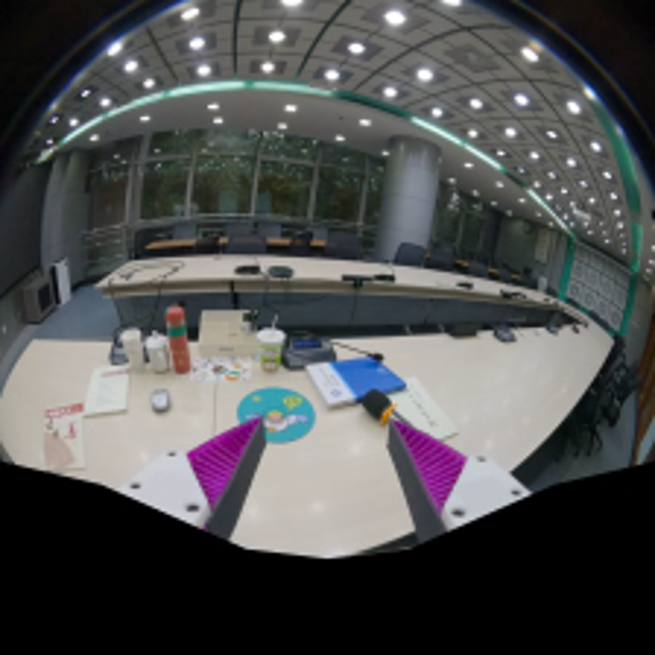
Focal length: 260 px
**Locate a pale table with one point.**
(323, 483)

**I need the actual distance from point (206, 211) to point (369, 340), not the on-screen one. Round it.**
4.88 m

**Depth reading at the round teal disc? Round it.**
0.67 m

